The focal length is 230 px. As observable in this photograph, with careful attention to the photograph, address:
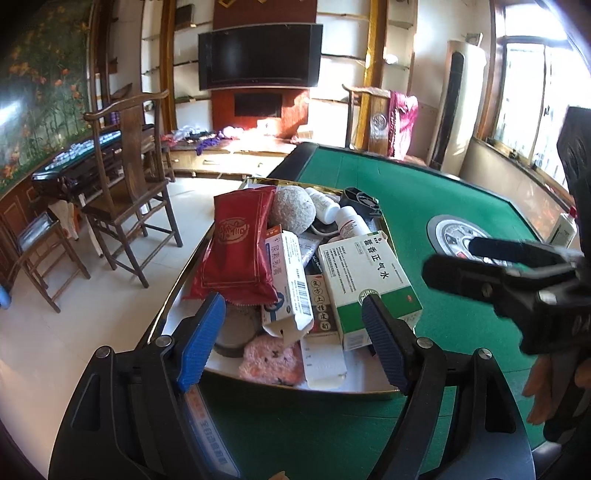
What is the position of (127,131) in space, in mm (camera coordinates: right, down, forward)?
(-699, -466, 687)

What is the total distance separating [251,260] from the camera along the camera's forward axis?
7.51 inches

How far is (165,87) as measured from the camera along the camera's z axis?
185.3cm

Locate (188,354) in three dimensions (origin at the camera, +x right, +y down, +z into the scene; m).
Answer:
(-0.037, 0.040, 0.067)

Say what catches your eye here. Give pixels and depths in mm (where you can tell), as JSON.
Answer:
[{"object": "white bottle", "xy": [563, 229]}, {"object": "red foil packet", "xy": [236, 251], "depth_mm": 197}, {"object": "grey ball", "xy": [294, 209], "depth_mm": 252}, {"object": "green-and-white medicine box", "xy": [366, 281], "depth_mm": 175}, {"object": "gold-rimmed shallow box", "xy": [376, 383], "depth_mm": 170}]

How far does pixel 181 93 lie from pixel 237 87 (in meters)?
0.746

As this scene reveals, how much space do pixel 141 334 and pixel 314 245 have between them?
3.549 ft

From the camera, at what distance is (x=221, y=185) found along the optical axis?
2046 millimetres

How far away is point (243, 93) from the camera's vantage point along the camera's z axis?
6.349 ft

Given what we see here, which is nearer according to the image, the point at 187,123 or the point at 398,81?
the point at 398,81

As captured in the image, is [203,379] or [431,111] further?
[431,111]

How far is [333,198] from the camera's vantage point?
370 millimetres

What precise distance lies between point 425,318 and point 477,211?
1.489 feet

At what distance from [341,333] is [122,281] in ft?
4.732

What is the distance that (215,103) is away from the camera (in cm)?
202.9

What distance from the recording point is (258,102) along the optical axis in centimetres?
199.1

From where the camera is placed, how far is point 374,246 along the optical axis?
201mm
